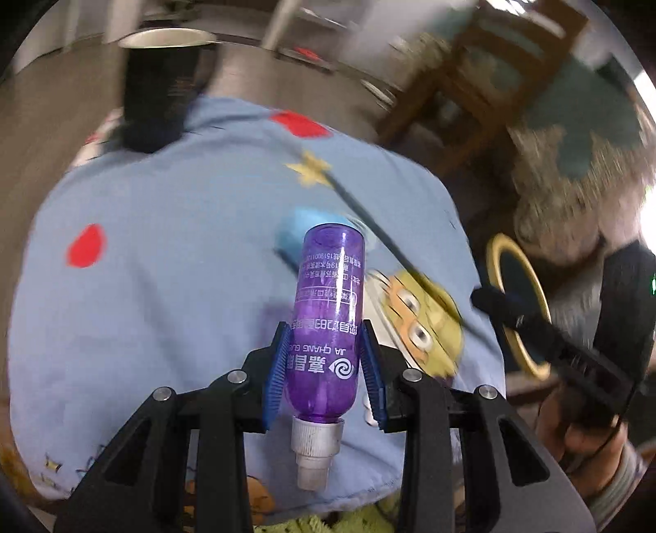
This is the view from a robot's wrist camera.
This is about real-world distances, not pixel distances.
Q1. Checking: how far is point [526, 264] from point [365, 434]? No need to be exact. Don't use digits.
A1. four hundred seventy millimetres

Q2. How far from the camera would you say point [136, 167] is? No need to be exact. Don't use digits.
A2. one hundred sixty-five millimetres

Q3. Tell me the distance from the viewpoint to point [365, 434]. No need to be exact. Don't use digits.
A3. one hundred fifty-four millimetres

